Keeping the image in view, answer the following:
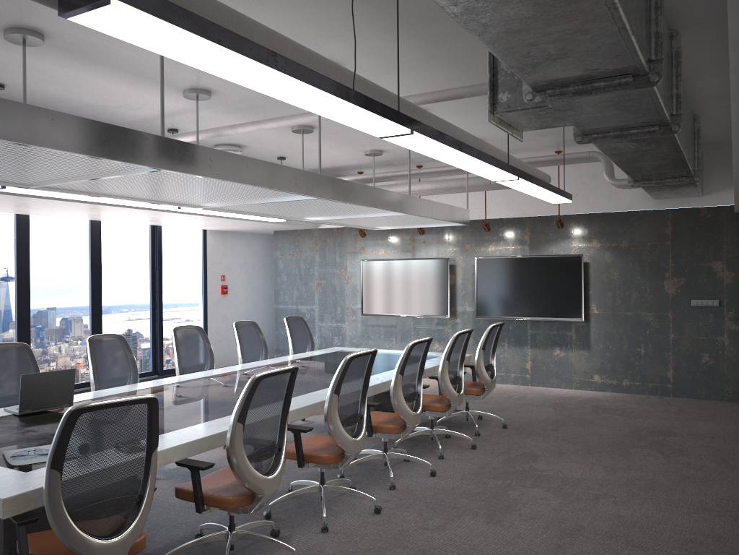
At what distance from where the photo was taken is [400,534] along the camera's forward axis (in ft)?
13.5

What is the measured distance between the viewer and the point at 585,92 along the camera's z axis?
3.41 m

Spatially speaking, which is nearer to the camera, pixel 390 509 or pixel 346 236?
pixel 390 509

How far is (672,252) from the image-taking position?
339 inches

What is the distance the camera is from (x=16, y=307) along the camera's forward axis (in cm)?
867

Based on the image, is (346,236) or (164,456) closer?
(164,456)

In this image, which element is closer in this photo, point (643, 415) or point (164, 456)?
point (164, 456)

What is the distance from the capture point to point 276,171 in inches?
183

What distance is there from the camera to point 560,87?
3445 mm

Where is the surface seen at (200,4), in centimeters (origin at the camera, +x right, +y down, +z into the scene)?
(-73, -118, 278)

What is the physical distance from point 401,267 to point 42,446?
746cm

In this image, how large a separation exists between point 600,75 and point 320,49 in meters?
2.24

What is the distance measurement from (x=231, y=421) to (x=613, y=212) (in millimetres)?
7138

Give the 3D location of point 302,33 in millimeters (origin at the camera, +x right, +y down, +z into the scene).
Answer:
(-463, -1690, 4440)

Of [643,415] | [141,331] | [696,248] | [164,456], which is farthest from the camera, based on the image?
[141,331]

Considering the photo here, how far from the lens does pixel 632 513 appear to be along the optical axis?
445 cm

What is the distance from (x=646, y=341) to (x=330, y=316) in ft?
17.0

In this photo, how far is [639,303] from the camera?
8.82 meters

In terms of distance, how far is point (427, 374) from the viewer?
20.7ft

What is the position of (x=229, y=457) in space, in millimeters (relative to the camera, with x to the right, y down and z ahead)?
(-754, 972, 3456)

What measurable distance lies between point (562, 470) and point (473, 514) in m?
1.37

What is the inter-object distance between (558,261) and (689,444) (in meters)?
3.55

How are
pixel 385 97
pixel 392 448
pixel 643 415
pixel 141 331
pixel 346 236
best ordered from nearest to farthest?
pixel 385 97
pixel 392 448
pixel 643 415
pixel 141 331
pixel 346 236
